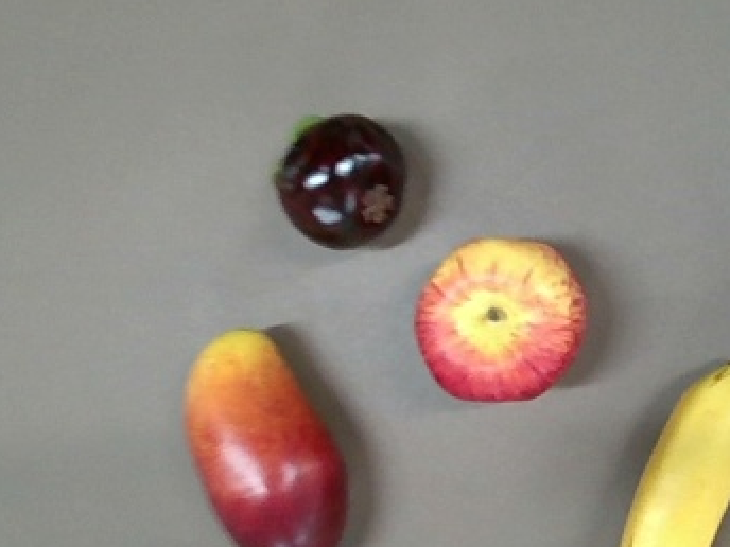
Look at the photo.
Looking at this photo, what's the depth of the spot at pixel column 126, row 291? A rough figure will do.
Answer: 46 cm.
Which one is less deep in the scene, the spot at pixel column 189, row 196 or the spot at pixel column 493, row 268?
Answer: The spot at pixel column 493, row 268.
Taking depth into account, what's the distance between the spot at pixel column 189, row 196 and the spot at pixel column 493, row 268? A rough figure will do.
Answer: 19 cm.
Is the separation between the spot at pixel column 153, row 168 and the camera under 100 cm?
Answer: Yes.
